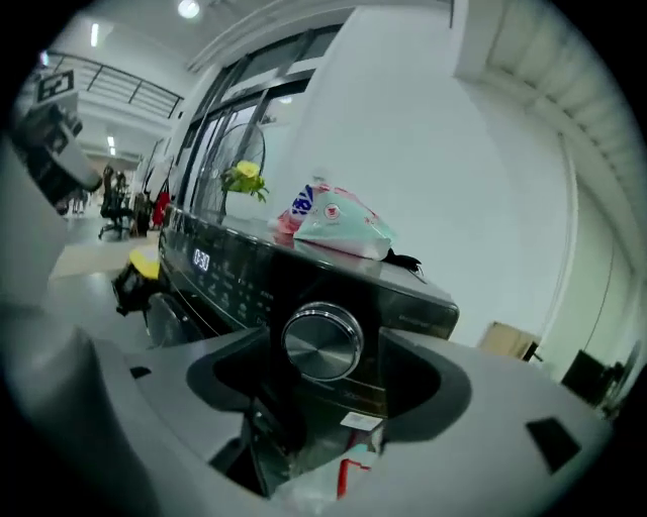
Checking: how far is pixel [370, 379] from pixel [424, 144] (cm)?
111.7 cm
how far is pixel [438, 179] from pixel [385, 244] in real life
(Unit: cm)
81.5 cm
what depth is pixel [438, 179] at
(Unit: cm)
68.4 cm
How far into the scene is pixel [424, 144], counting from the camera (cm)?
68.7 cm
